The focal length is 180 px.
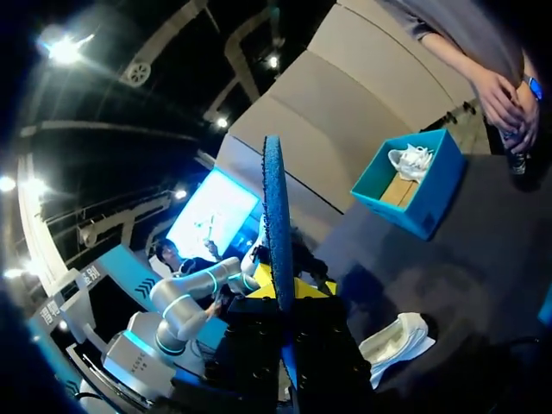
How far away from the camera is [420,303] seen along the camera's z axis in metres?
0.304

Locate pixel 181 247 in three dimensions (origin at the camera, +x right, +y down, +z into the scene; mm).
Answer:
(-1156, 379, 1699)

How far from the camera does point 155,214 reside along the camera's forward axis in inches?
172.92

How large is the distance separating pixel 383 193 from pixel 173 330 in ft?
3.111

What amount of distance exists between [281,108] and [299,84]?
1.238ft

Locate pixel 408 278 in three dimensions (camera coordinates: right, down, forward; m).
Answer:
(0.322, 0.177, 0.387)

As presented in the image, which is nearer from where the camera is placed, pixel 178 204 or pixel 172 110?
pixel 172 110

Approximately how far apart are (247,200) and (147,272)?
77.58 inches

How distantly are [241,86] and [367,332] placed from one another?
572.3 cm

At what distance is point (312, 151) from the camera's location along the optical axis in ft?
6.122

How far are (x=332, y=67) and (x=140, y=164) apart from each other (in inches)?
186.23

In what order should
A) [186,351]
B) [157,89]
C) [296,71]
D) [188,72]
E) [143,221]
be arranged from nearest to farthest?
[186,351], [296,71], [157,89], [188,72], [143,221]

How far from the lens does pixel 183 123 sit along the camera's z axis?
12.502ft

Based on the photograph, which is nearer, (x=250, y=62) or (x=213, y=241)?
(x=213, y=241)

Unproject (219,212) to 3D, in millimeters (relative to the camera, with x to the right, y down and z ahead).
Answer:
(-741, 5, 1859)

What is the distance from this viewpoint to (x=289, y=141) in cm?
181.5

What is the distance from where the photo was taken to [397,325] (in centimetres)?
26.5

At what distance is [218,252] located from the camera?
1.827 meters

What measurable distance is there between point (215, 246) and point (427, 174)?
189.8 cm

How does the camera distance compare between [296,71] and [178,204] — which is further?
[178,204]

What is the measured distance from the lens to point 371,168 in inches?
27.62

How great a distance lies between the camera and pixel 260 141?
1750 mm

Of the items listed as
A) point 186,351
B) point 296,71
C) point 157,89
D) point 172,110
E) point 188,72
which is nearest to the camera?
point 186,351
